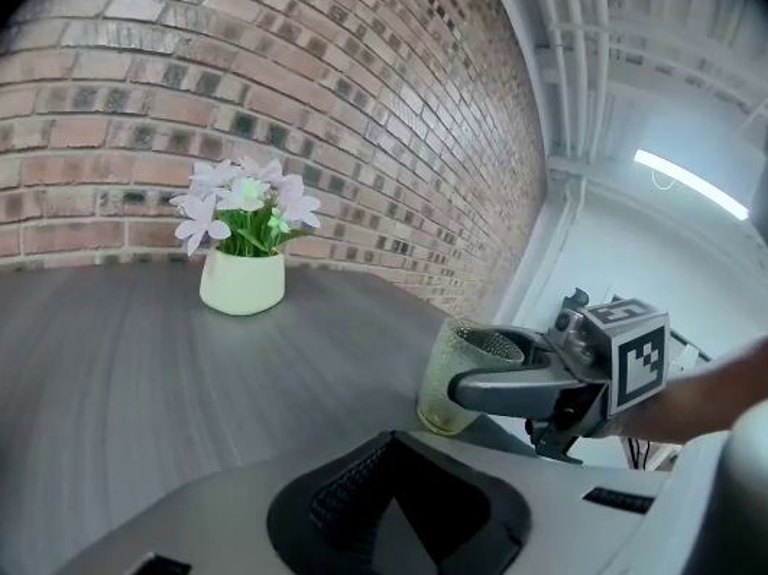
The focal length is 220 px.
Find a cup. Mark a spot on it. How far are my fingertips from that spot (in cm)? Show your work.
Where the fingertips would meet: pixel (410, 419), depth ~ 11.0 cm
Cup: pixel (463, 347), depth ~ 15.8 cm
Forward = object depth - fingertip depth = 15.8 - 11.0 = 4.8 cm
Right of the fingertips ~ 4.3 cm
Down from the fingertips ~ -3.2 cm
Distance = sqrt(forward**2 + right**2 + down**2) = sqrt(4.8**2 + 4.3**2 + (-3.2)**2) = 7.2 cm
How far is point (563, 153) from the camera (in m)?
1.75
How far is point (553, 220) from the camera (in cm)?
253.9
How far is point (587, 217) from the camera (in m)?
2.15
